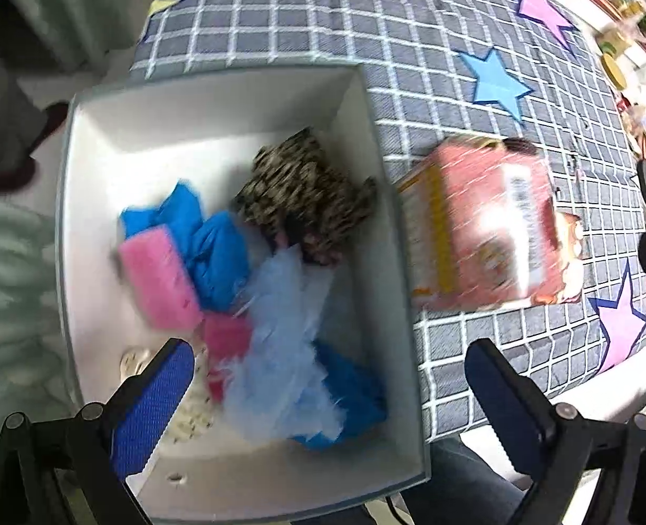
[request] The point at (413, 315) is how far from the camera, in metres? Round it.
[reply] 0.18 m.
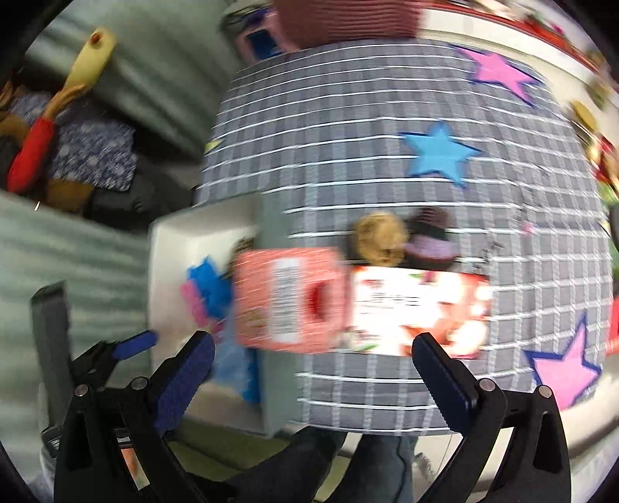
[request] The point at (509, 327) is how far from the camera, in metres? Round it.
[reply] 0.23 m.
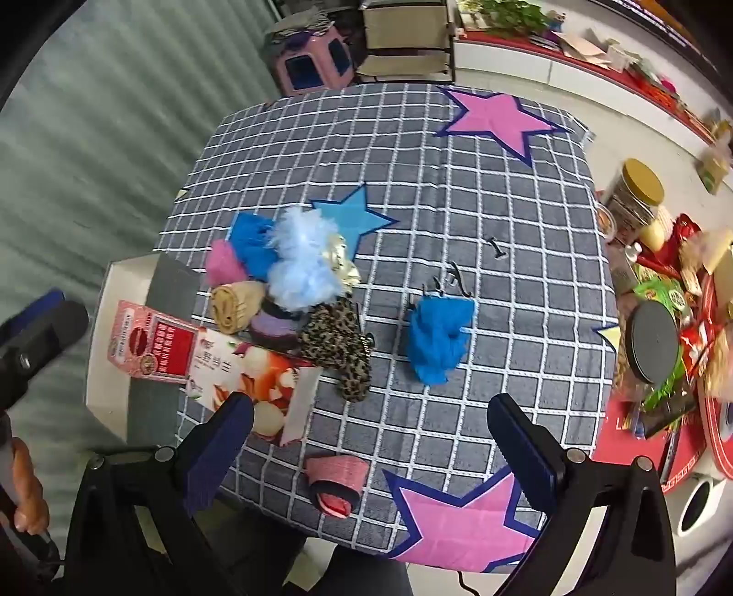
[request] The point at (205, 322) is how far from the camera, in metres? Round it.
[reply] 0.38 m.
